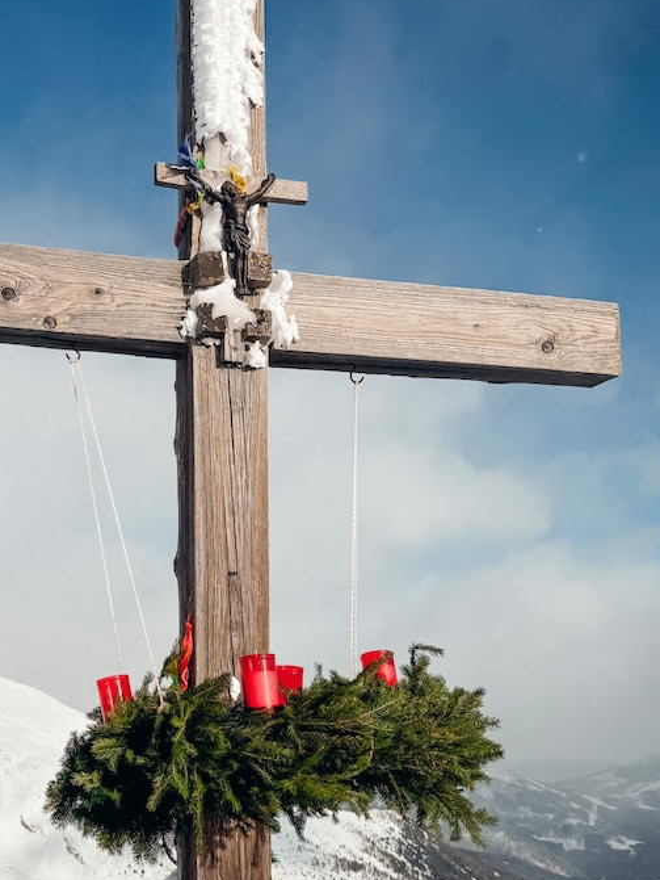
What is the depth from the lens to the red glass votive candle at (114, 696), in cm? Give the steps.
Edge pixels: (100, 678), (107, 719)
Physical size parallel to the image plane ≈ 14.3 cm
Size in pixels = √((107 - 100)² + (719 - 678)²) = 42 px
Focal length ≈ 940 px
Distance from the camera = focal length · physical size / size in pixels = 940 · 14.3 / 42 = 320.0 cm
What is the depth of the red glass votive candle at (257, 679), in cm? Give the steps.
Edge pixels: (255, 653), (264, 711)
Physical size parallel to the image plane ≈ 19.9 cm
Size in pixels = √((264 - 255)² + (711 - 653)²) = 59 px
Distance from the camera = focal length · physical size / size in pixels = 940 · 19.9 / 59 = 317.1 cm
